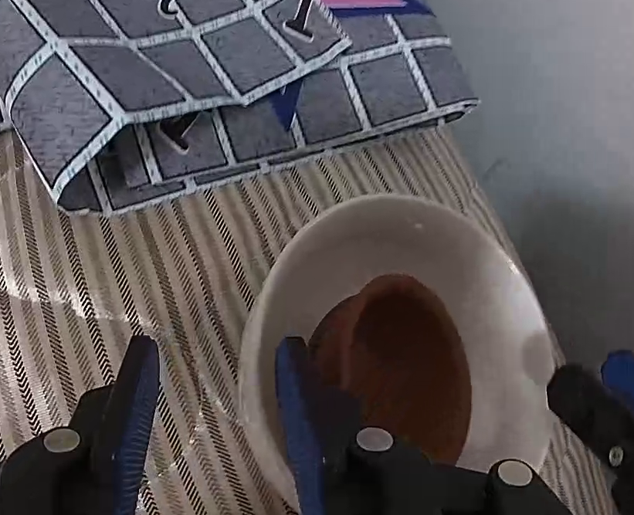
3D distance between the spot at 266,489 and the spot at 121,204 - 13.0 centimetres
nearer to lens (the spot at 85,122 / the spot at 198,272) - the spot at 85,122
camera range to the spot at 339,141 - 24.5 centimetres
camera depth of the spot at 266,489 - 16.5 centimetres
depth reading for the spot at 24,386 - 14.4 centimetres
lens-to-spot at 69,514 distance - 5.8 centimetres
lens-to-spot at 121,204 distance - 18.7 centimetres
